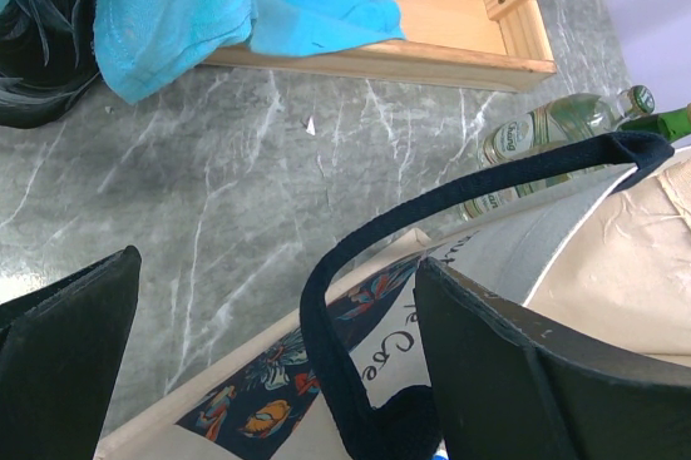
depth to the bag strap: 13.1 cm
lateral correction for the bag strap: right
